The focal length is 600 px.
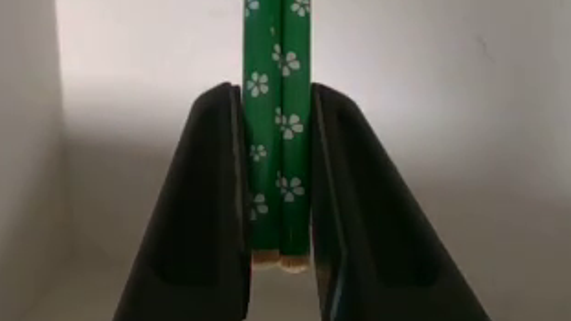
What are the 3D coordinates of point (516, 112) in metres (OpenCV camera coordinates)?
(0.084, -0.018, 0.228)

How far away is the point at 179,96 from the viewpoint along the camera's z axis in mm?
246

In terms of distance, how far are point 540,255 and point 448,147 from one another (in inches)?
2.35

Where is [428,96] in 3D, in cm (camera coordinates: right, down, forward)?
(5.3, -2.5, 23.0)

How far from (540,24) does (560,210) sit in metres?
0.074

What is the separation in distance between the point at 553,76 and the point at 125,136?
0.556 feet

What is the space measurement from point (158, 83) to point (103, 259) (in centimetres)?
8.8

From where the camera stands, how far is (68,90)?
9.85 inches

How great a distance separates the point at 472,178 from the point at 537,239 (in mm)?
36

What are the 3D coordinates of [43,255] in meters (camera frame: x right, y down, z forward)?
(-0.103, 0.041, 0.250)

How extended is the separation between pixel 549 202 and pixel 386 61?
3.28 inches

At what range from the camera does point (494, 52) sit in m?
0.220

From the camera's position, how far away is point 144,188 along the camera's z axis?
26.7 centimetres

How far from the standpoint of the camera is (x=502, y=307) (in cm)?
26.8

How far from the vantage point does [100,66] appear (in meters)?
0.244

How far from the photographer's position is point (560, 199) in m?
0.239

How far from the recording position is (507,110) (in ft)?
0.748

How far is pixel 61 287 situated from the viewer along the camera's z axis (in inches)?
10.04
